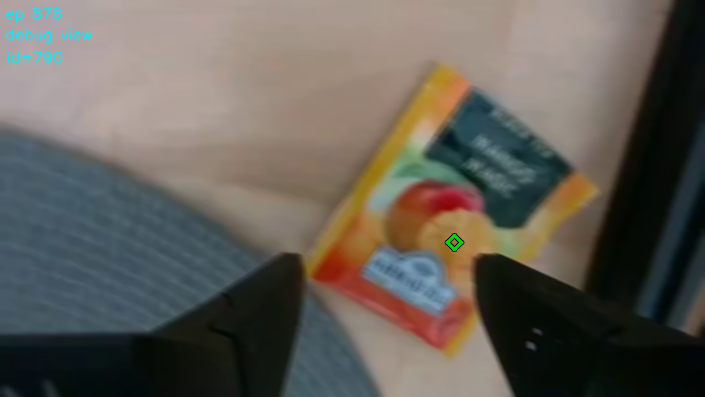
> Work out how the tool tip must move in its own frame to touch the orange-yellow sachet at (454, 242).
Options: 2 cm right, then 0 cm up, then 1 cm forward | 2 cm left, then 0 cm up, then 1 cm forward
2 cm right, then 0 cm up, then 1 cm forward
